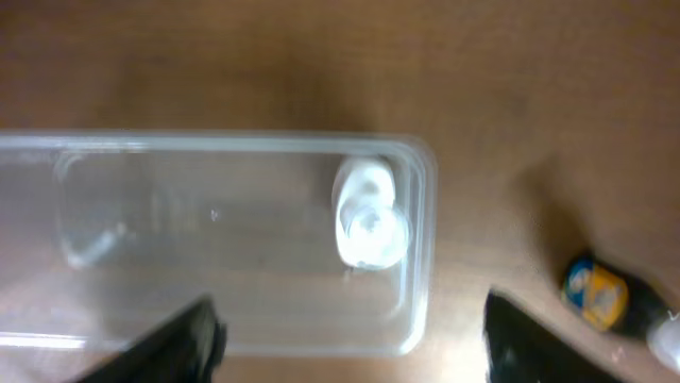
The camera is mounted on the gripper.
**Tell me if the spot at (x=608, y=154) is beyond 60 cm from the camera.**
no

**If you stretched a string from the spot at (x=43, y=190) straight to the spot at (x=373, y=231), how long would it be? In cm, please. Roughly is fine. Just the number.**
31

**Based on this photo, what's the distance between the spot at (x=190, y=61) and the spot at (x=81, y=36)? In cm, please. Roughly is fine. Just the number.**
9

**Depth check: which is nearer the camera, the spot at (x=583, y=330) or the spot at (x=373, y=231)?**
spot at (x=373, y=231)

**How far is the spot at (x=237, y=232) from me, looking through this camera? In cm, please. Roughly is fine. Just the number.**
31

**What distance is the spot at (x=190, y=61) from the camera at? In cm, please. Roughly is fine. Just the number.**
29

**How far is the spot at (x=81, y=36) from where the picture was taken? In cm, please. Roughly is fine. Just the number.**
29

